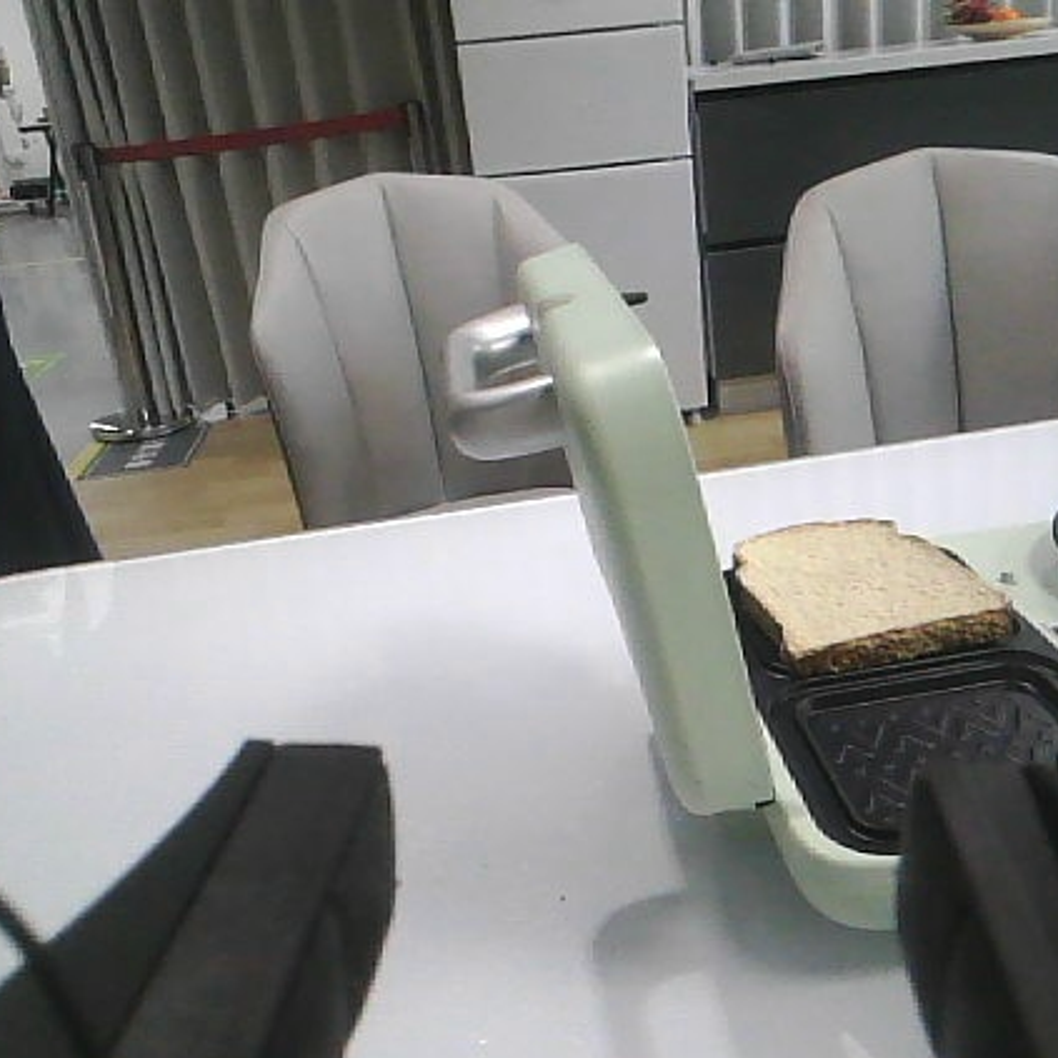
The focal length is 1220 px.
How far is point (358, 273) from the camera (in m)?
1.705
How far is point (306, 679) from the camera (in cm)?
70.7
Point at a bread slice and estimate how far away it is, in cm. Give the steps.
Position in the image: (851, 594)
Opposite edges: (752, 611), (969, 570)
Span in the image = √((969 - 752)² + (611 - 570)²) = 221 px
Real span ≈ 10.6 cm
Depth = focal length · real span / span in the image = 1220 · 10.6 / 221 = 58.5 cm
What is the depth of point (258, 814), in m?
0.101
